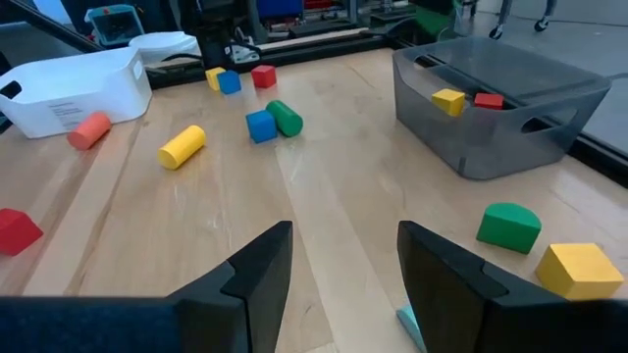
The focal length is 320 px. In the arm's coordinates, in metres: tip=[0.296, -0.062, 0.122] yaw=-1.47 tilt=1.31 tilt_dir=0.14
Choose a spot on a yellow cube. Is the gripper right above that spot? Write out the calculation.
Yellow cube: at (579, 275)
Spot straight below the gripper: below the picture
Offset right in the picture: about 0.143 m
Offset up in the picture: about 0.049 m
Picture right, in the arm's axes = (cos(yaw), sin(yaw)) = (cos(-1.47), sin(-1.47)) = (0.101, -0.995)
Picture up, in the arm's axes = (-sin(yaw), cos(yaw)) = (0.995, 0.101)
Move = offset right * picture right + offset up * picture up = 0.143 * (0.101, -0.995) + 0.049 * (0.995, 0.101) = (0.063, -0.137) m
New position = tip + move = (0.296, -0.062) + (0.063, -0.137) = (0.359, -0.199) m
Length of the move = sqrt(0.063^2 + (-0.137)^2) = 0.151 m
Lined up (within 0.02 m)? 0.151 >= 0.02, so no
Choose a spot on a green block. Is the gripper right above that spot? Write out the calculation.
Green block: at (508, 230)
Spot straight below the gripper: below the picture
Offset right in the picture: about 0.124 m
Offset up in the picture: about 0.098 m
Picture right, in the arm's axes = (cos(yaw), sin(yaw)) = (cos(-1.47), sin(-1.47)) = (0.101, -0.995)
Picture up, in the arm's axes = (-sin(yaw), cos(yaw)) = (0.995, 0.101)
Move = offset right * picture right + offset up * picture up = 0.124 * (0.101, -0.995) + 0.098 * (0.995, 0.101) = (0.110, -0.113) m
New position = tip + move = (0.296, -0.062) + (0.110, -0.113) = (0.406, -0.175) m
Length of the move = sqrt(0.110^2 + (-0.113)^2) = 0.158 m
Lined up (within 0.02 m)? 0.158 >= 0.02, so no
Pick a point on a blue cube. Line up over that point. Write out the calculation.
Blue cube: at (260, 121)
Spot straight below the gripper: below the picture
Offset right in the picture: about -0.094 m
Offset up in the picture: about 0.295 m
Picture right, in the arm's axes = (cos(yaw), sin(yaw)) = (cos(-1.47), sin(-1.47)) = (0.101, -0.995)
Picture up, in the arm's axes = (-sin(yaw), cos(yaw)) = (0.995, 0.101)
Move = offset right * picture right + offset up * picture up = -0.094 * (0.101, -0.995) + 0.295 * (0.995, 0.101) = (0.284, 0.123) m
New position = tip + move = (0.296, -0.062) + (0.284, 0.123) = (0.580, 0.061) m
Length of the move = sqrt(0.284^2 + 0.123^2) = 0.309 m
Lined up before the move (within 0.02 m)? 0.309 >= 0.02, so no
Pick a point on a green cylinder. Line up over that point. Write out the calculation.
Green cylinder: at (288, 121)
Spot straight below the gripper: below the picture
Offset right in the picture: about -0.058 m
Offset up in the picture: about 0.300 m
Picture right, in the arm's axes = (cos(yaw), sin(yaw)) = (cos(-1.47), sin(-1.47)) = (0.101, -0.995)
Picture up, in the arm's axes = (-sin(yaw), cos(yaw)) = (0.995, 0.101)
Move = offset right * picture right + offset up * picture up = -0.058 * (0.101, -0.995) + 0.300 * (0.995, 0.101) = (0.293, 0.088) m
New position = tip + move = (0.296, -0.062) + (0.293, 0.088) = (0.589, 0.026) m
Length of the move = sqrt(0.293^2 + 0.088^2) = 0.306 m
Lined up before the move (within 0.02 m)? 0.306 >= 0.02, so no
